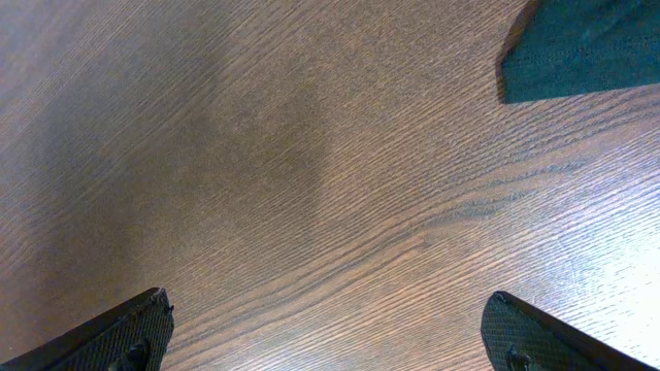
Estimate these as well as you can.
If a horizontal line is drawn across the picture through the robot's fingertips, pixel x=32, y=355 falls below it.
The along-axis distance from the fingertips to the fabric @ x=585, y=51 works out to 12.5 cm.
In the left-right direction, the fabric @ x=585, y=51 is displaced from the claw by 14.1 cm right.
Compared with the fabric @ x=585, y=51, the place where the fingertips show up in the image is lower.
